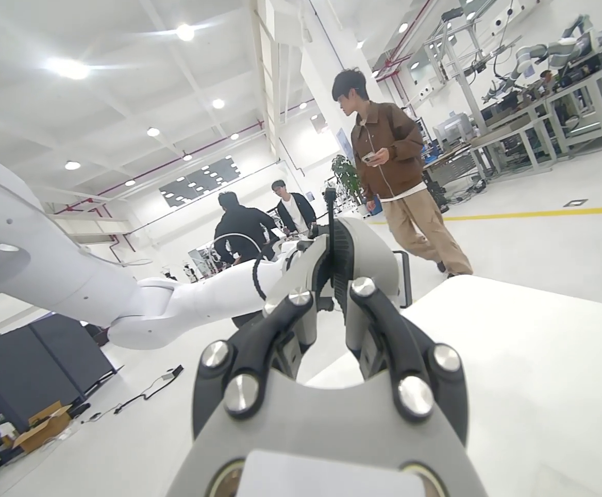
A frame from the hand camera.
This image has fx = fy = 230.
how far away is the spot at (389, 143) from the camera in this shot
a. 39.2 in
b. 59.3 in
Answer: b
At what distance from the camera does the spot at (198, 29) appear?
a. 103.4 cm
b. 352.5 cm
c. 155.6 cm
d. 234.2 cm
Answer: b
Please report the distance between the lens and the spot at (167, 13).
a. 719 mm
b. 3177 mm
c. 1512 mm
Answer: b
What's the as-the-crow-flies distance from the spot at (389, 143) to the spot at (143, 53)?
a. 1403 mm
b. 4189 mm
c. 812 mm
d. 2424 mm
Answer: b
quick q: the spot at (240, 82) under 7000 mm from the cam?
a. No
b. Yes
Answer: b
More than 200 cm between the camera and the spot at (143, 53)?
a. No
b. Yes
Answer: b
